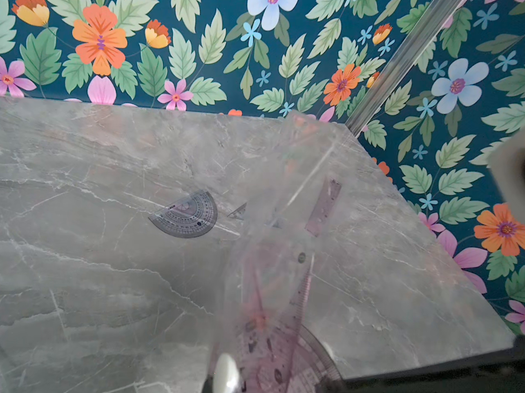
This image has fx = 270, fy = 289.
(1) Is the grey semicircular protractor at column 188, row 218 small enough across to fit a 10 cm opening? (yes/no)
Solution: Yes
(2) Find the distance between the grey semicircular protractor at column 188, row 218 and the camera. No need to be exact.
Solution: Roughly 36 cm
